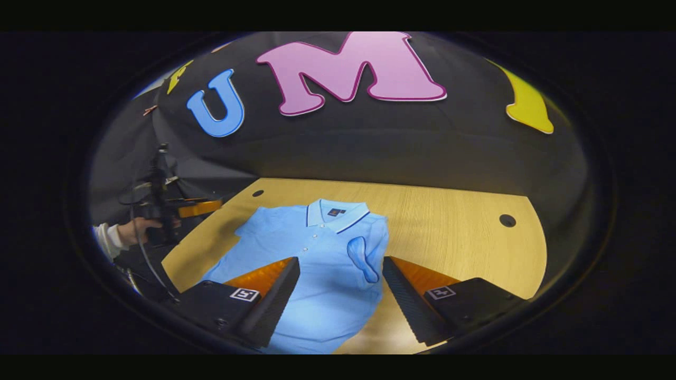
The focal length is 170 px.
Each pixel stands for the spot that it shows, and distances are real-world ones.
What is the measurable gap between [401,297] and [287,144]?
0.538m

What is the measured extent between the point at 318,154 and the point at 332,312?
48.3 centimetres

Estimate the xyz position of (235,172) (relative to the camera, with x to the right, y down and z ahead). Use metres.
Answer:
(-0.496, -0.120, 0.696)

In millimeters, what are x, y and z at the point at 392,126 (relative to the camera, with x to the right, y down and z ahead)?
(130, -185, 365)

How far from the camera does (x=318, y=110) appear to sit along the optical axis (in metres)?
0.377

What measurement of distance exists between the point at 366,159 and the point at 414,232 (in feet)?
0.879

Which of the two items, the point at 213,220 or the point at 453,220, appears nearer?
the point at 453,220

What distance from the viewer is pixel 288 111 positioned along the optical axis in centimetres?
39.4

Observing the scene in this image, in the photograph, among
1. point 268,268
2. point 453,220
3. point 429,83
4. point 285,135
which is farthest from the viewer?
point 285,135

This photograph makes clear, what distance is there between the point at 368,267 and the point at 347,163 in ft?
1.157

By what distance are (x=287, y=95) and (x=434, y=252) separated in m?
0.550

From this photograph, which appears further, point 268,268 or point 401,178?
point 401,178

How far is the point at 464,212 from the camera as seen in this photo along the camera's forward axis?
0.359 metres

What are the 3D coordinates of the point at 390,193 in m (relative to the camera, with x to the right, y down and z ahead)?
(0.158, -0.001, 0.500)

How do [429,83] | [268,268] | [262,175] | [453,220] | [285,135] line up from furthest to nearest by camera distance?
[262,175]
[285,135]
[453,220]
[429,83]
[268,268]

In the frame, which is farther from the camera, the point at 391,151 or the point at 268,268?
the point at 391,151

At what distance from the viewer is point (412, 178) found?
0.483 m

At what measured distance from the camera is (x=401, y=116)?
13.14 inches

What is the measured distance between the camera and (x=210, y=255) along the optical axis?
15.08 inches

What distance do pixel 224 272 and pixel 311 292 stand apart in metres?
0.256

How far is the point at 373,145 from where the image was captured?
0.431 meters

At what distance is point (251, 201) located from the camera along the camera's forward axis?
607mm

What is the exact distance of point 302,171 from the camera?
2.034ft
